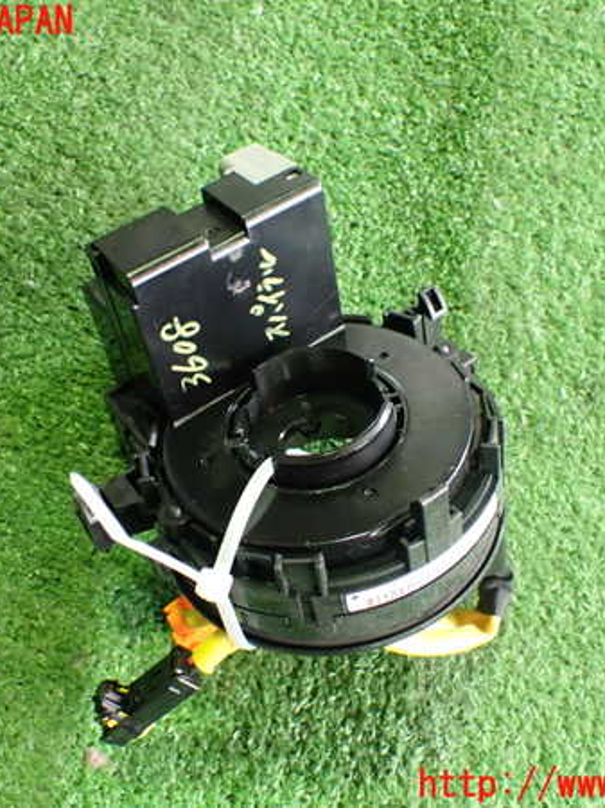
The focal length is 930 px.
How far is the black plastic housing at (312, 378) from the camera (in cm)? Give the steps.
Edge pixels: (271, 151), (274, 649)
Real size ~ 14.6 cm
Size in pixels = sqrt((274 - 271)**2 + (649 - 151)**2) = 498 px
Depth = focal length * real size / size in pixels = 930 * 14.6 / 498 = 27.3 cm
